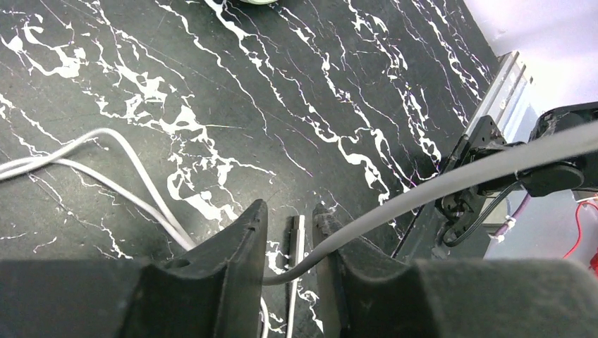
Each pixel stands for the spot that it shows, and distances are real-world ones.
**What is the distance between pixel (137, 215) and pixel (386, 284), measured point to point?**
213 millimetres

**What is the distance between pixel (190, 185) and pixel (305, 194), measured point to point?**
105 millimetres

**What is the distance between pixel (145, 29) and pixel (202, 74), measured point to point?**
53 millimetres

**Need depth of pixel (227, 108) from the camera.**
Maybe 261 millimetres.

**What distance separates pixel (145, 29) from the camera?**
I'd estimate 237 millimetres.

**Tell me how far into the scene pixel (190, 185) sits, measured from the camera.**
236 millimetres.

